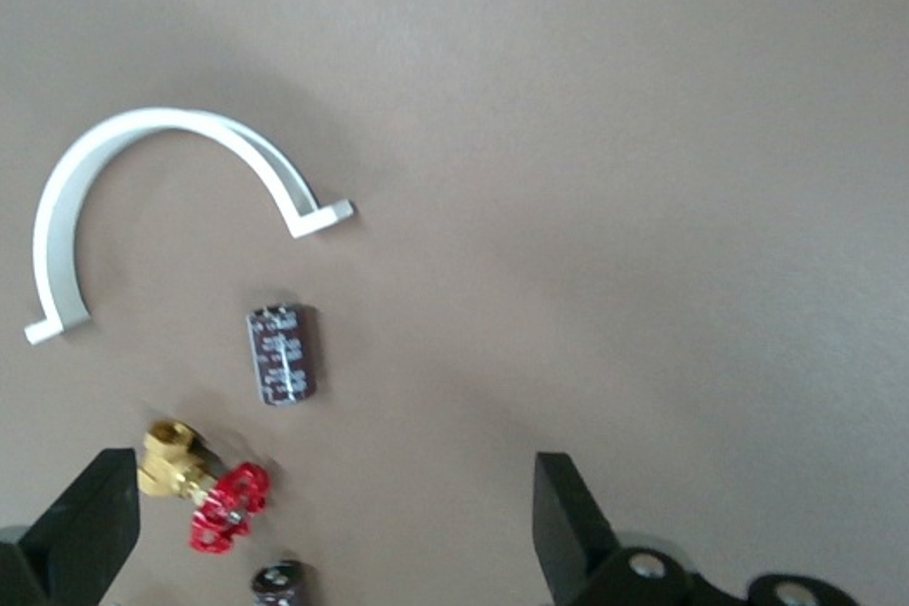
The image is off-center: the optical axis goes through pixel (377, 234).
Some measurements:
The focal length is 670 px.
Give the position of the dark capacitor in the camera frame (x right, y down, z forward), in centimetres.
[-4.7, 6.1, 33.6]

Could you estimate the x, y, z coordinates of the white curved clip relative to the camera? I'd like them in centimetres, and the axes are x right, y down, z forward.
[-10.3, -5.7, 34.0]

